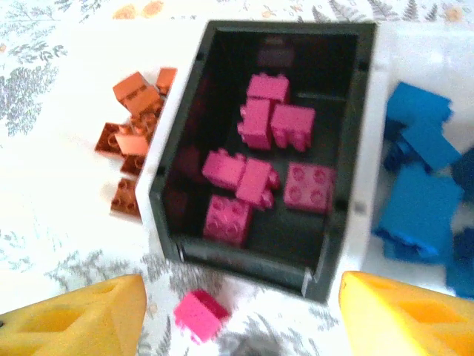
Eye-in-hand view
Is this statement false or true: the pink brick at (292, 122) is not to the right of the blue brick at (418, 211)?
true
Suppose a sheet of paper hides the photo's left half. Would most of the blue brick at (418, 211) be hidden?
no
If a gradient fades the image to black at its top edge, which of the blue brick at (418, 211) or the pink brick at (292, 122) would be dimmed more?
the pink brick
